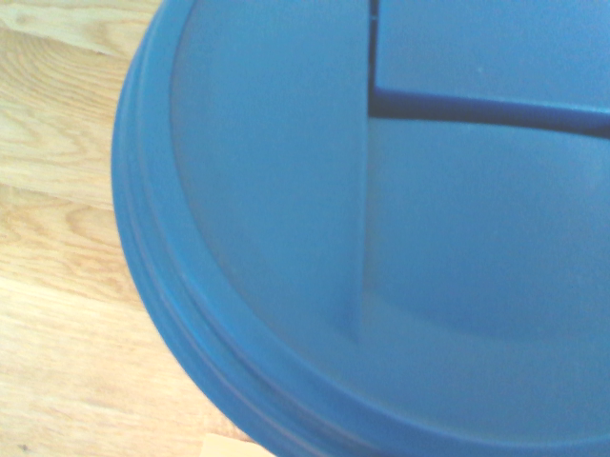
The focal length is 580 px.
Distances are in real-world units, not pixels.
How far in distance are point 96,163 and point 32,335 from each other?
10.0 centimetres

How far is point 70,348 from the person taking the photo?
0.29 metres

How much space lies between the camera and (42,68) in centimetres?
35.0

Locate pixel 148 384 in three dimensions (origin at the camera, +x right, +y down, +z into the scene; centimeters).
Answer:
(-7.9, 8.0, 28.9)

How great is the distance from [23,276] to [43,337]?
0.04 meters

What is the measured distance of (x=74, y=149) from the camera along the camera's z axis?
1.090 ft

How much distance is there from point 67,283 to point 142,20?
0.579 feet

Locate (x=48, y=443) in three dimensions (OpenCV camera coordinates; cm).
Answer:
(-12.1, 10.4, 27.4)

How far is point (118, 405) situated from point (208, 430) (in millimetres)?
45

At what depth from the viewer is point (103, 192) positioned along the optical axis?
1.064 ft

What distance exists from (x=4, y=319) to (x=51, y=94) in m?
0.13

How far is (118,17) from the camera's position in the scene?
371 millimetres

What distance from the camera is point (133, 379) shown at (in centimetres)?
28.9

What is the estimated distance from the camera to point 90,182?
1.068ft

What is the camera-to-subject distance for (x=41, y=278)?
0.992ft

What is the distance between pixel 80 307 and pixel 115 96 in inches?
5.09

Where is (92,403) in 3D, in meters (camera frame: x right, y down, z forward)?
(-0.103, 0.088, 0.283)

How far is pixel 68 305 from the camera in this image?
0.980 feet
